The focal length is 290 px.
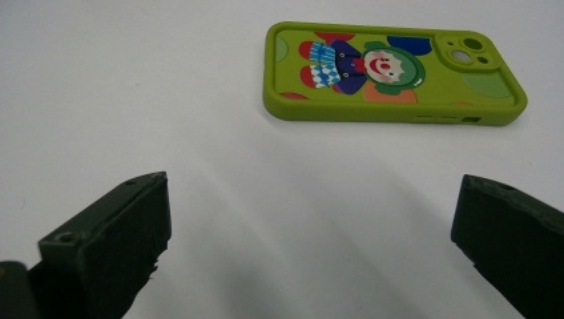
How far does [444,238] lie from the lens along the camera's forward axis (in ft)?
0.43

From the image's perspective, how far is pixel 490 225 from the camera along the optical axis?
0.248 ft

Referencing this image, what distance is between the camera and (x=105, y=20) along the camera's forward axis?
0.686ft

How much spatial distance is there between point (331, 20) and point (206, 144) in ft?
0.46

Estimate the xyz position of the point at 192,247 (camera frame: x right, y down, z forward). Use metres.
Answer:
(-0.039, 0.038, 0.125)

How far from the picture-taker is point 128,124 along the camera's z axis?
0.521 ft

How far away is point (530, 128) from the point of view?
169mm

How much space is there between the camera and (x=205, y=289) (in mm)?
116

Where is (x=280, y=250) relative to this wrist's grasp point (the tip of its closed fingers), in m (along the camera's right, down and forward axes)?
(-0.010, 0.033, 0.013)

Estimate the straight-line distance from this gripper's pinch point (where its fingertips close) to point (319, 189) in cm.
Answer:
3.2

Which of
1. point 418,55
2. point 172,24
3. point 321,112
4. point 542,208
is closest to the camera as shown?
point 542,208

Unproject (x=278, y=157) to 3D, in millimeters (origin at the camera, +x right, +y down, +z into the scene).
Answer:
(-2, -1, 151)

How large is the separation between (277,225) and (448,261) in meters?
0.08

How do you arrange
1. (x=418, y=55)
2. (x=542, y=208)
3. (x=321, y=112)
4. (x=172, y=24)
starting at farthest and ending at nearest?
(x=172, y=24), (x=418, y=55), (x=321, y=112), (x=542, y=208)

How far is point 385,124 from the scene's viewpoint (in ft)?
0.54

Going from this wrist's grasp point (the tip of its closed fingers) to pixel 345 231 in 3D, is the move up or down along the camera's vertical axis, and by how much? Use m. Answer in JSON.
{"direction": "down", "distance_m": 0.026}

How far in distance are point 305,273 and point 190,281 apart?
47 millimetres

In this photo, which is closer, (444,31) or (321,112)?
(321,112)

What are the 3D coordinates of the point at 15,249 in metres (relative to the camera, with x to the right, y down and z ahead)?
(-0.113, 0.038, 0.122)

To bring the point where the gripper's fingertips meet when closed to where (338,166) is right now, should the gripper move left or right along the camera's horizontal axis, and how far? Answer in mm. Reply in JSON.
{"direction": "right", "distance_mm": 20}

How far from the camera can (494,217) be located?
74mm

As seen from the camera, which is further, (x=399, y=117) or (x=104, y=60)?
(x=104, y=60)

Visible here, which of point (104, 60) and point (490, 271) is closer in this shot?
point (490, 271)

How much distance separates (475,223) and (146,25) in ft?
0.75

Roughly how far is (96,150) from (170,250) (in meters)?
0.07

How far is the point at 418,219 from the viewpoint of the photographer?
13.5 cm

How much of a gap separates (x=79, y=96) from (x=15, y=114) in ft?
0.11
